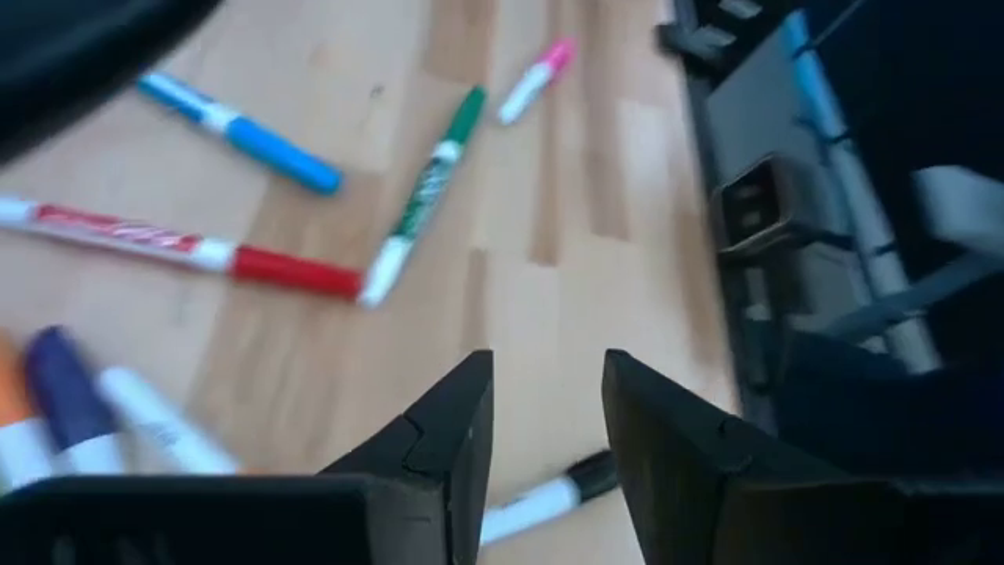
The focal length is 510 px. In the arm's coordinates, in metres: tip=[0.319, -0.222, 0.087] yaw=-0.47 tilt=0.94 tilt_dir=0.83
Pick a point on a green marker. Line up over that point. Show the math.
Green marker: at (385, 272)
Spot straight below the gripper: (444, 465)
Error right in the picture ≈ -0.032 m
Error up in the picture ≈ 0.069 m
Picture right, in the arm's axes = (cos(yaw), sin(yaw)) = (cos(-0.47), sin(-0.47)) = (0.892, -0.453)
Picture up, in the arm's axes = (-sin(yaw), cos(yaw)) = (0.453, 0.892)
Move = error right × picture right + error up × picture up = -0.032 × (0.892, -0.453) + 0.069 × (0.453, 0.892) = (0.003, 0.076) m
Goal = tip + move = (0.319, -0.222) + (0.003, 0.076) = (0.322, -0.146) m
Length of the move = √(0.003² + 0.076²) = 0.076 m
Lined up to begin with (within 0.02 m)? 0.076 ≥ 0.02, so no
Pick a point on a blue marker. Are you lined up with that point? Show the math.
Blue marker: at (165, 88)
Spot straight below the gripper: (444, 465)
Error right in the picture ≈ -0.128 m
Error up in the picture ≈ 0.130 m
Picture right, in the arm's axes = (cos(yaw), sin(yaw)) = (cos(-0.47), sin(-0.47)) = (0.892, -0.453)
Picture up, in the arm's axes = (-sin(yaw), cos(yaw)) = (0.453, 0.892)
Move = error right × picture right + error up × picture up = -0.128 × (0.892, -0.453) + 0.130 × (0.453, 0.892) = (-0.055, 0.174) m
Goal = tip + move = (0.319, -0.222) + (-0.055, 0.174) = (0.264, -0.048) m
Length of the move = √((-0.055)² + 0.174²) = 0.182 m
Lined up (within 0.02 m)? 0.182 ≥ 0.02, so no
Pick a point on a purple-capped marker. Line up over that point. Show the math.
Purple-capped marker: at (79, 415)
Spot straight below the gripper: (444, 465)
Error right in the picture ≈ -0.111 m
Error up in the picture ≈ 0.002 m
Picture right, in the arm's axes = (cos(yaw), sin(yaw)) = (cos(-0.47), sin(-0.47)) = (0.892, -0.453)
Picture up, in the arm's axes = (-sin(yaw), cos(yaw)) = (0.453, 0.892)
Move = error right × picture right + error up × picture up = -0.111 × (0.892, -0.453) + 0.002 × (0.453, 0.892) = (-0.098, 0.052) m
Goal = tip + move = (0.319, -0.222) + (-0.098, 0.052) = (0.221, -0.170) m
Length of the move = √((-0.098)² + 0.052²) = 0.111 m
Lined up to begin with (within 0.02 m)? 0.111 ≥ 0.02, so no
